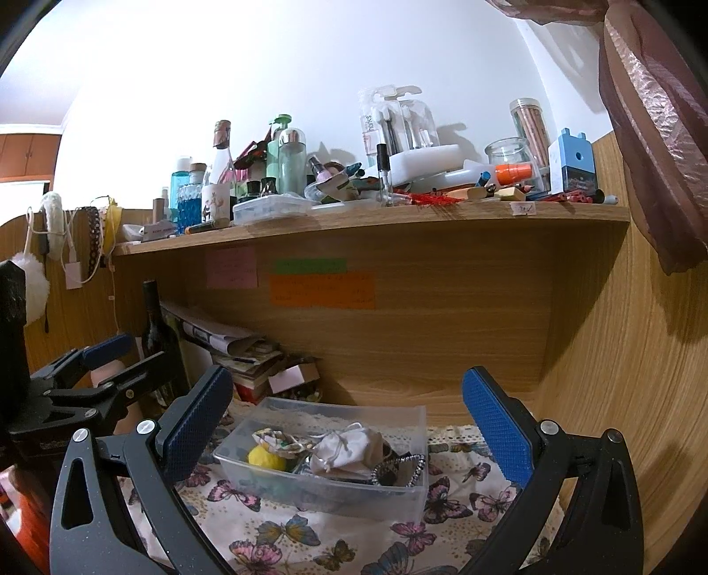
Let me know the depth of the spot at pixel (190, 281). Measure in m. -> 0.587 metres
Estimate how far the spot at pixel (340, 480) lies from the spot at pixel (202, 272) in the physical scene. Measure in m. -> 0.527 metres
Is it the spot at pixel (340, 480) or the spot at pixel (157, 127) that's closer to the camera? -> the spot at pixel (340, 480)
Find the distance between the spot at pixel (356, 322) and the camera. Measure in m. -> 0.486 metres
